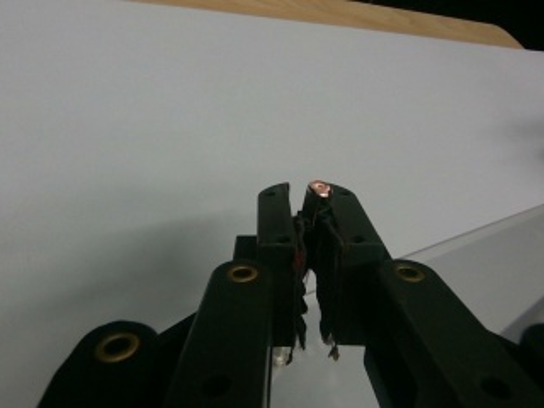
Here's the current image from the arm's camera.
The camera sees the plate located at [521, 255] at a depth of 21 cm.
In camera coordinates, the spot at pixel [289, 45] has a depth of 25 cm.
Straight-line distance, the spot at pixel [41, 323] to the spot at pixel [254, 19]: 22 cm.
